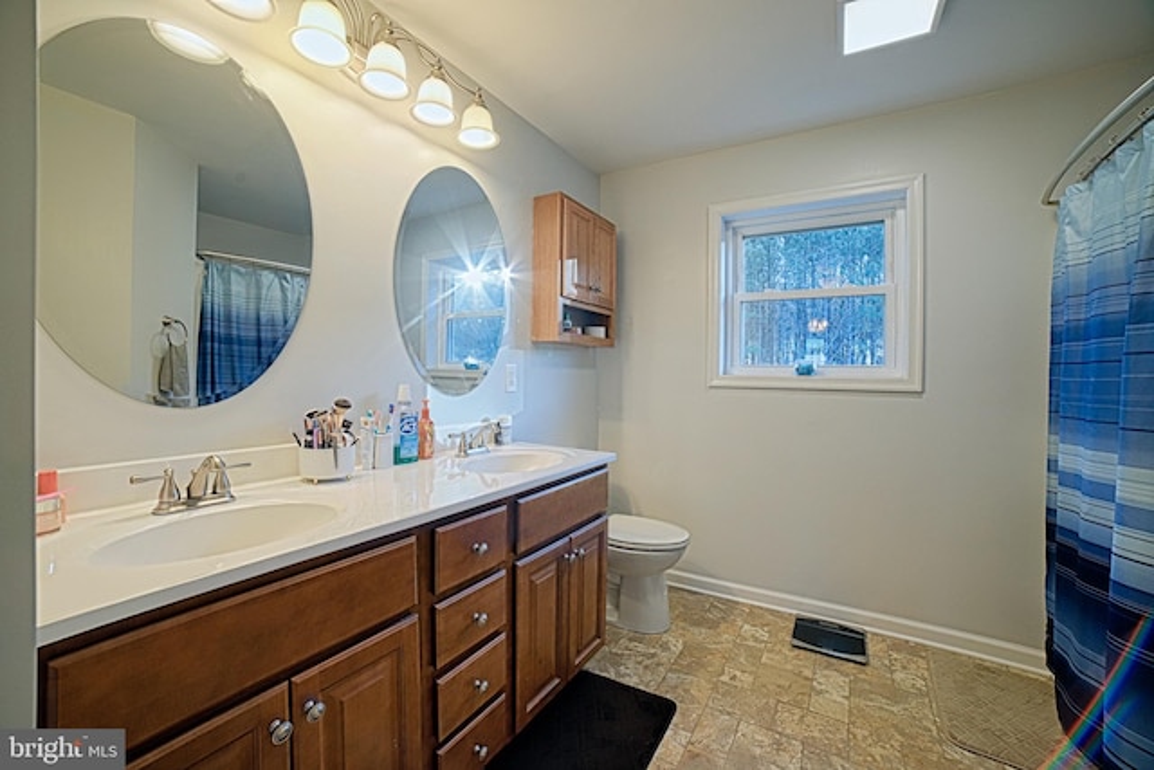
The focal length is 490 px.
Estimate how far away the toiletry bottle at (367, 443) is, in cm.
149.2
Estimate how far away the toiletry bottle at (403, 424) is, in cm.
161.4
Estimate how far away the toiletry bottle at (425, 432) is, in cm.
169.5
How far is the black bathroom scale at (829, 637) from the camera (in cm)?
214.1
